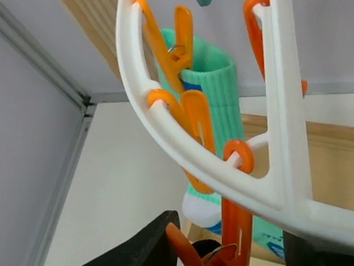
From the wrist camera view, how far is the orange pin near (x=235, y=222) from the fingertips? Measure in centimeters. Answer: 1.5 cm
